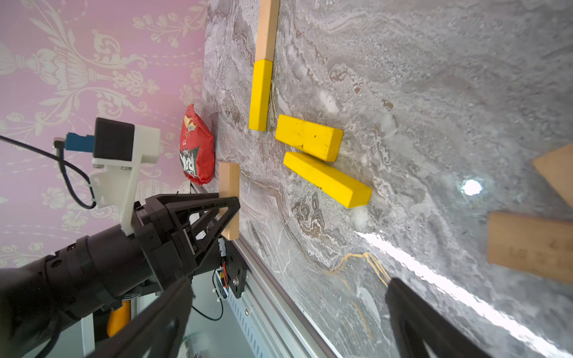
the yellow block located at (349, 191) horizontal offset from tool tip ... right 4.8 cm
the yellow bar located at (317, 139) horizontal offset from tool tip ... right 2.9 cm
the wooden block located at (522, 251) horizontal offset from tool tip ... right 11.5 cm
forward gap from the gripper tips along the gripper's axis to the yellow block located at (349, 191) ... 7.3 cm
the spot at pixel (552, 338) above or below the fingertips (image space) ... below
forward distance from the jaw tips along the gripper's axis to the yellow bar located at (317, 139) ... 13.3 cm
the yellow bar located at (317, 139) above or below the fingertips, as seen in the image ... above
